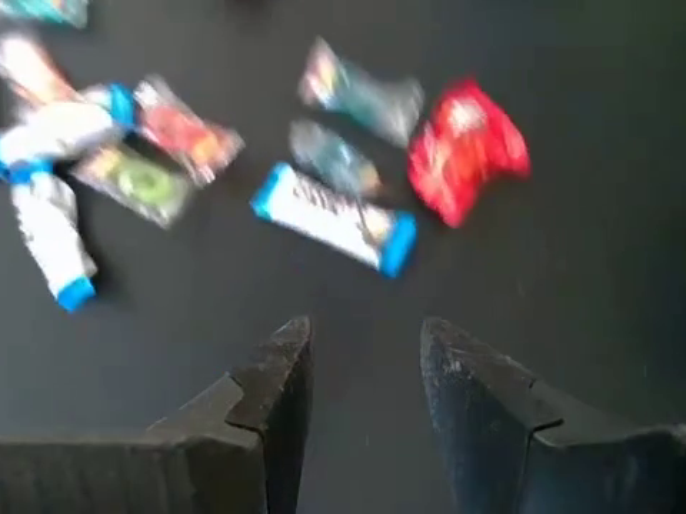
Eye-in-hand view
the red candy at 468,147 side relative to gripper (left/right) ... right
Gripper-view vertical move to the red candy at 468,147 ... up
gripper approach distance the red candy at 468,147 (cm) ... 20
